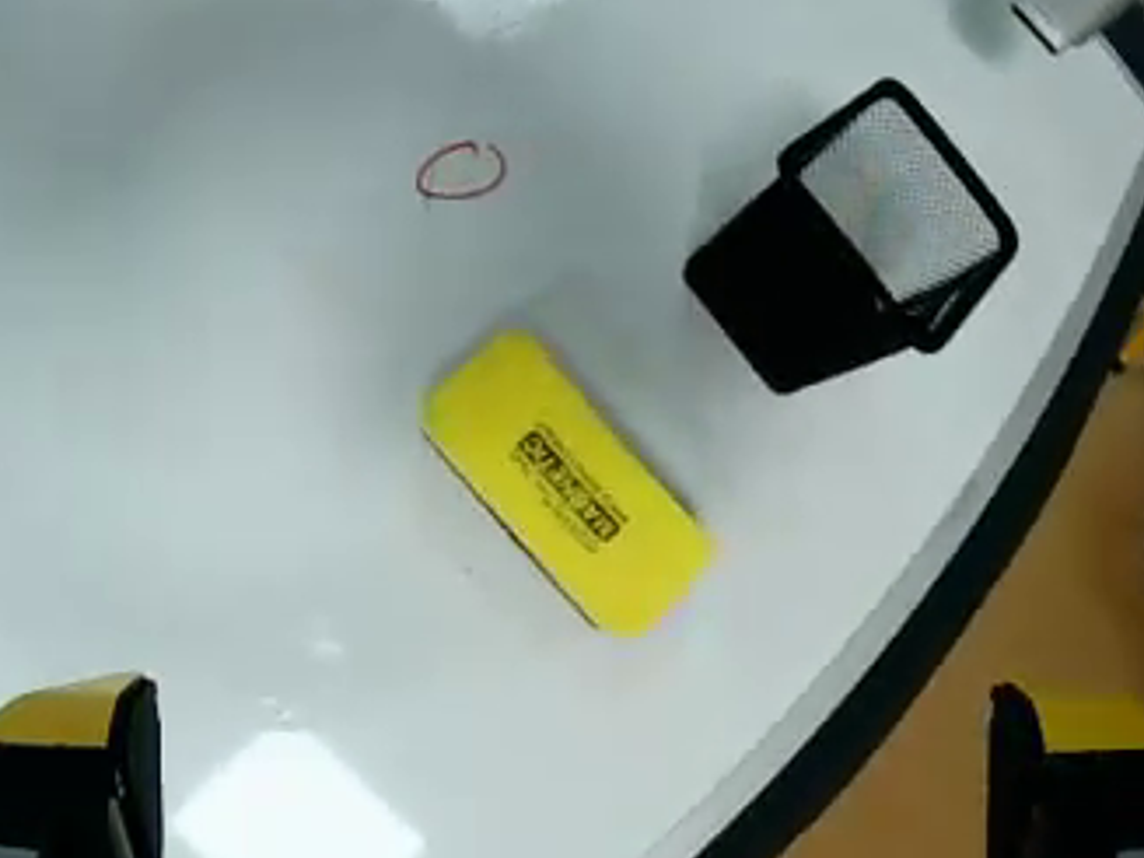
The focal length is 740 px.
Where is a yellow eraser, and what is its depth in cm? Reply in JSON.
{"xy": [512, 425], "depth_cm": 25.0}
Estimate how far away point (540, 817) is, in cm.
24.3
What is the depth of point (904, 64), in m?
0.373
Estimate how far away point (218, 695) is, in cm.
22.8
